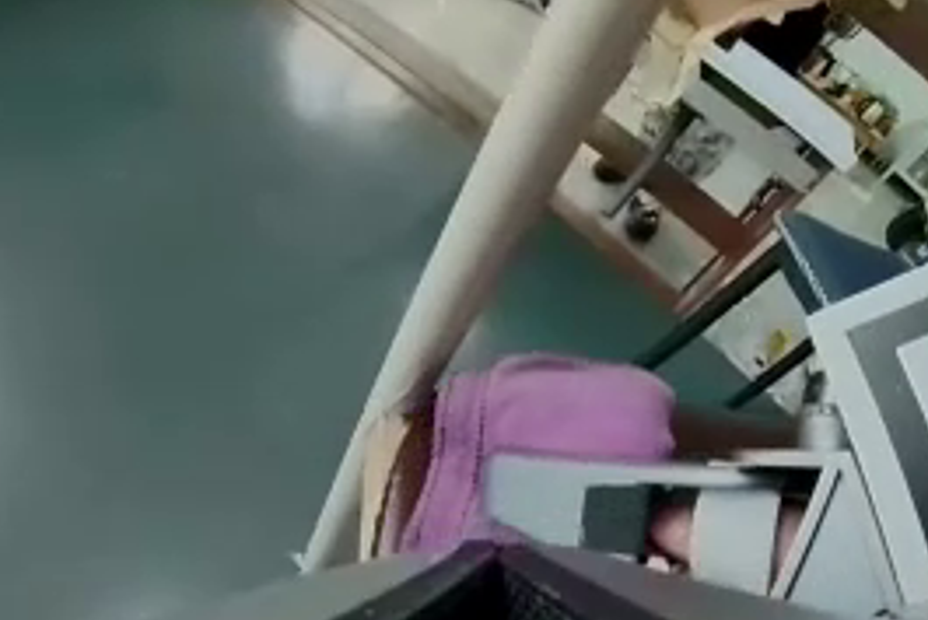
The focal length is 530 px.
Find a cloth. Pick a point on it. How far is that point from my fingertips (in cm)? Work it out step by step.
Where the fingertips would meet: pixel (521, 538), depth ≈ 11.0 cm
Cloth: pixel (527, 404), depth ≈ 19.7 cm
Ahead = object depth − fingertip depth = 19.7 − 11.0 = 8.7 cm
Right of the fingertips ≈ 0.8 cm
Down from the fingertips ≈ -1.2 cm
Distance = √(ahead² + right² + down²) = √(8.7² + 0.8² + (-1.2)²) = 8.8 cm
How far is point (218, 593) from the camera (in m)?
0.462
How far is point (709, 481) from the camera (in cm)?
12.2
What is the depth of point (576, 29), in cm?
12.4
